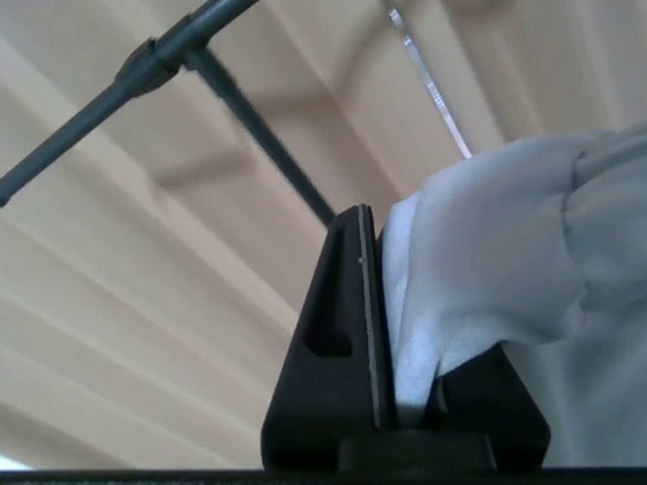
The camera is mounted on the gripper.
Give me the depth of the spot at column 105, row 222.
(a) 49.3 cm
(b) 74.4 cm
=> (b)
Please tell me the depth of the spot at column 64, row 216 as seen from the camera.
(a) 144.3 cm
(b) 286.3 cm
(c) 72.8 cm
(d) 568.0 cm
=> (c)
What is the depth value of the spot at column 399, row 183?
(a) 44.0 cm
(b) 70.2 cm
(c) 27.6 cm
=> (b)
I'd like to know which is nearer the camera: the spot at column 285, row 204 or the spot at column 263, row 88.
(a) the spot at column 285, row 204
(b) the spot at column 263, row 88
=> (b)
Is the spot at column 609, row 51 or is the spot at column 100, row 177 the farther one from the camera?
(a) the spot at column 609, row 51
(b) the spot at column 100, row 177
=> (b)
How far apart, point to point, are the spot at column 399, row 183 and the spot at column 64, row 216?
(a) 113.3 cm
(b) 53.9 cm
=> (b)
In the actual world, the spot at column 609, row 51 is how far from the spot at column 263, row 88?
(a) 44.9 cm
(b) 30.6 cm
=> (a)
